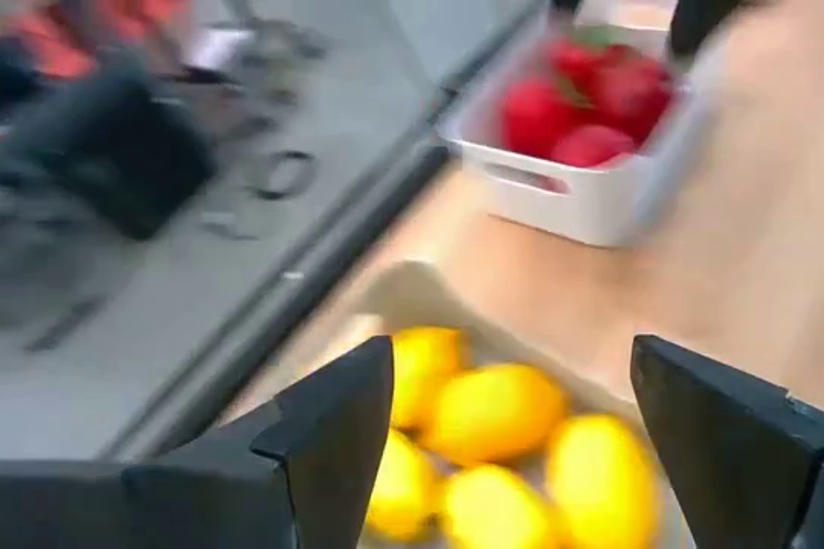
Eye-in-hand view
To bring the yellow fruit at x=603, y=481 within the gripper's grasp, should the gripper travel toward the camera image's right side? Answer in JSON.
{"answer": "yes"}
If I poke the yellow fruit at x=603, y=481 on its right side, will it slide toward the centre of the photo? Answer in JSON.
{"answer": "yes"}
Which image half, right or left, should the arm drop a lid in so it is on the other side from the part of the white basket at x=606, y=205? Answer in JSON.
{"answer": "left"}
